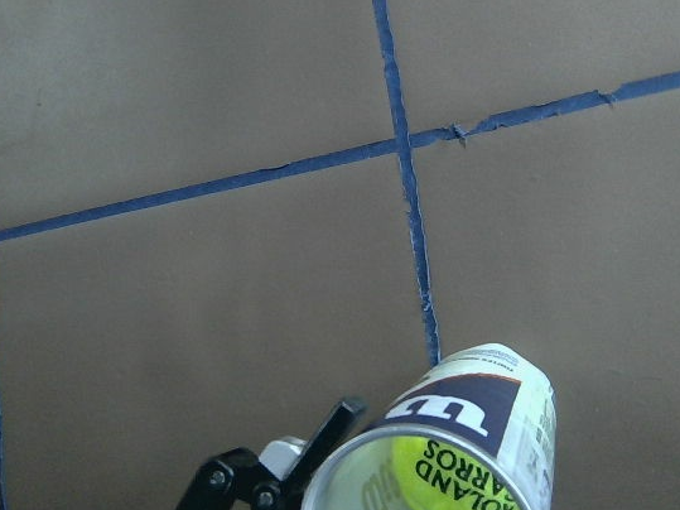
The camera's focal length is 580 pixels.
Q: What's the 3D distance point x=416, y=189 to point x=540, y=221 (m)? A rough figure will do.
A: ~0.08 m
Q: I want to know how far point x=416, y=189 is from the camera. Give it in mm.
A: ~395 mm
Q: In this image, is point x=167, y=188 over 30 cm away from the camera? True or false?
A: true
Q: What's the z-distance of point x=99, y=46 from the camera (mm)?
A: ~492 mm
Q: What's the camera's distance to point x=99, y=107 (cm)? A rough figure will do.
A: ~49 cm
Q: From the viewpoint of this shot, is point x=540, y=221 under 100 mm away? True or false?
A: false
